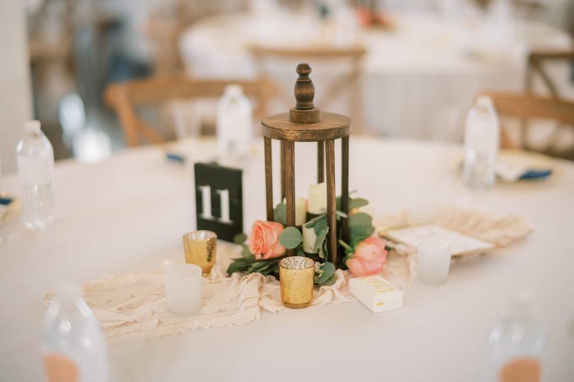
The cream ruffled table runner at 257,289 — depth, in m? 1.688 meters
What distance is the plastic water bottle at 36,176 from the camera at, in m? 2.015 meters
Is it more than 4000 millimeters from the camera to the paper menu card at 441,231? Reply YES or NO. NO
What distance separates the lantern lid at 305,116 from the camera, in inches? 66.8 inches
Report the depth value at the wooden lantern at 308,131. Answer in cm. 165.4 centimeters
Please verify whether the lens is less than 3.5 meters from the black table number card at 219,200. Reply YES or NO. YES
